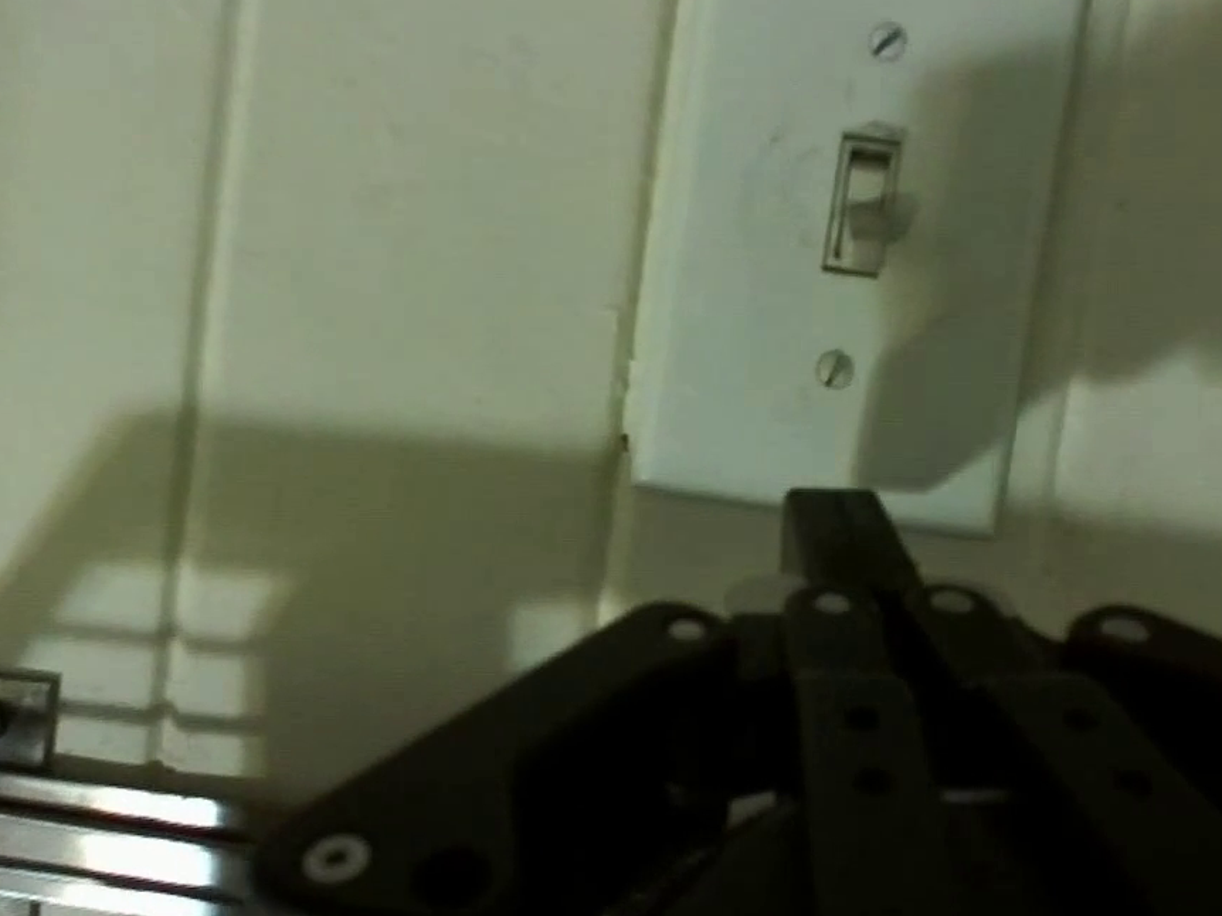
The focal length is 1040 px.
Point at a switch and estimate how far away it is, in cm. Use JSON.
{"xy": [862, 207], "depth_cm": 19.3}
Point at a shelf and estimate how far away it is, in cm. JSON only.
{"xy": [133, 854], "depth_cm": 20.2}
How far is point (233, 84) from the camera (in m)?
0.20
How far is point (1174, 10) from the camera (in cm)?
19.2
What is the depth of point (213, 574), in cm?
20.5
